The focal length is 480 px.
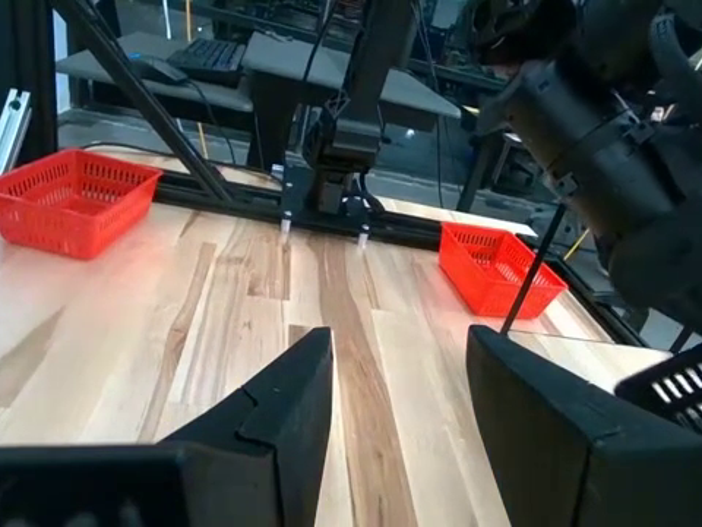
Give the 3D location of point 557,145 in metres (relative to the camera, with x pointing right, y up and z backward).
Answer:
(0.133, 0.075, -0.301)

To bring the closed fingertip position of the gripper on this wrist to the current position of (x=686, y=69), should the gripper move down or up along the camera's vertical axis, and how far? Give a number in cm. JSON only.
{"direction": "up", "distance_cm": 12.2}

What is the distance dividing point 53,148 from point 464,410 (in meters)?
0.54

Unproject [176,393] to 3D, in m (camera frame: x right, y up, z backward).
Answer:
(-0.128, -0.095, -0.350)

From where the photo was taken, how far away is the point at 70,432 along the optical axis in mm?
302

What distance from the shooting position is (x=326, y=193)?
0.64 metres

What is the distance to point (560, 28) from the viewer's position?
0.981 ft

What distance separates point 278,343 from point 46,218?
24.6cm

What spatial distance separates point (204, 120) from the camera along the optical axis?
3.030 ft

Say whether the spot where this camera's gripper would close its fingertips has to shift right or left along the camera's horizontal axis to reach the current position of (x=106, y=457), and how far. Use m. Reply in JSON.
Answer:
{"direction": "left", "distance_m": 0.030}

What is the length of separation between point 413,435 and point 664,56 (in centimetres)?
29.8

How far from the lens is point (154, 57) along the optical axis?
961 mm

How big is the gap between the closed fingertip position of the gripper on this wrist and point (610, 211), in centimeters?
23.4

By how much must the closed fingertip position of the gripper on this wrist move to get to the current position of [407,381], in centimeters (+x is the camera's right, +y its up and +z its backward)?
(3.8, -8.7, -31.6)

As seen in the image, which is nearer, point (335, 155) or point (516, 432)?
point (516, 432)

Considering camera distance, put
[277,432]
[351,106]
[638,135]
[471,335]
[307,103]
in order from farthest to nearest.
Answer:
[307,103] → [351,106] → [638,135] → [471,335] → [277,432]

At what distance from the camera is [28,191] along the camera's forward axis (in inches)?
19.21

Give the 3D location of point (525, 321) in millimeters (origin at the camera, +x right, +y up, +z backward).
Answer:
(210, -69, -566)

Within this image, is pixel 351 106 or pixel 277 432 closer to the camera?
pixel 277 432

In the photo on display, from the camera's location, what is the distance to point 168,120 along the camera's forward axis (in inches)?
23.05

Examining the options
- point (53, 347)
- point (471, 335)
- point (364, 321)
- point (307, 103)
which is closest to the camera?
point (471, 335)

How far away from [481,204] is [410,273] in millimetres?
2873

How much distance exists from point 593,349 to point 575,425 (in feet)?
1.80

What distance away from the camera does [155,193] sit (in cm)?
61.1

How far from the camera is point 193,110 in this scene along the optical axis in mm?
908

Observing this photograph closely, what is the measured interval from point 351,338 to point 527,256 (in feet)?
1.01

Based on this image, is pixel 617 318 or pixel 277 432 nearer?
pixel 277 432
